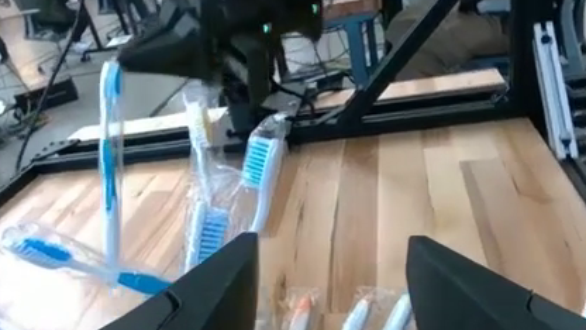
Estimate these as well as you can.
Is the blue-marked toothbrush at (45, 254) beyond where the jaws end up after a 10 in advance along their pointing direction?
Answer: no
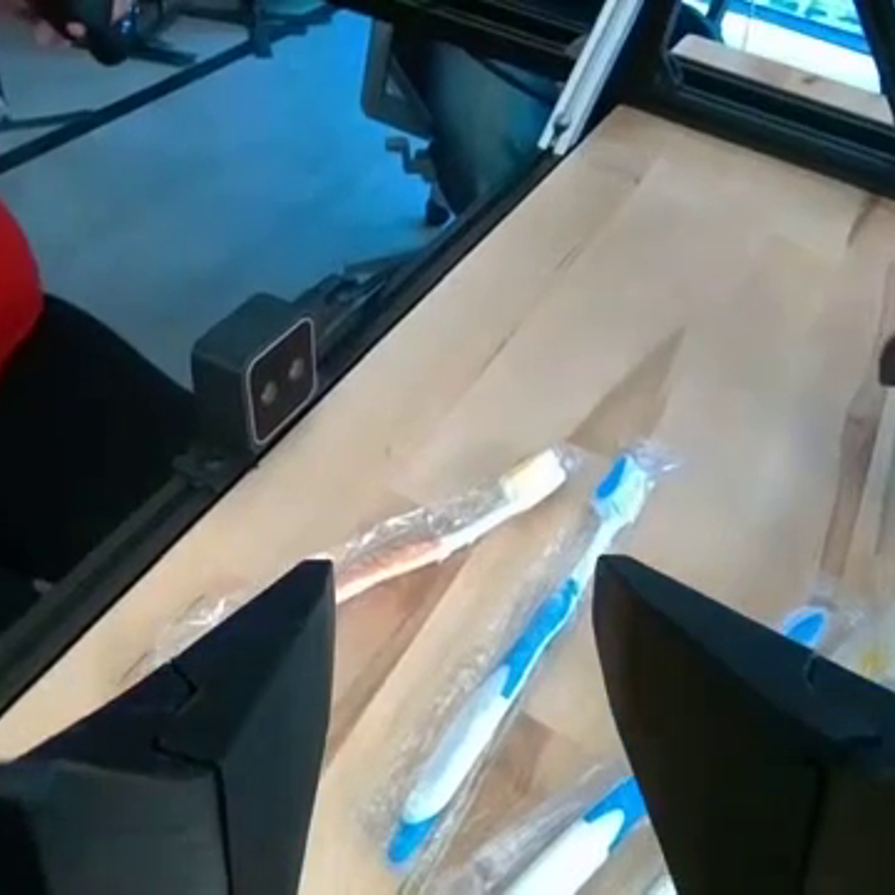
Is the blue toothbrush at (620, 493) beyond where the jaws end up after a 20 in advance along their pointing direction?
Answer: no
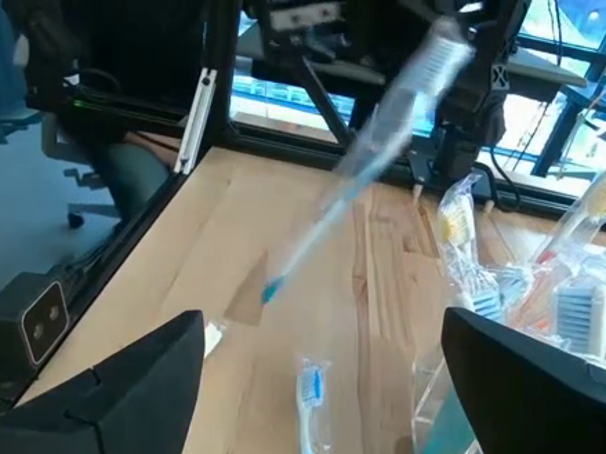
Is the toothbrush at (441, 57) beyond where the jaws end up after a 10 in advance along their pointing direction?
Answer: no
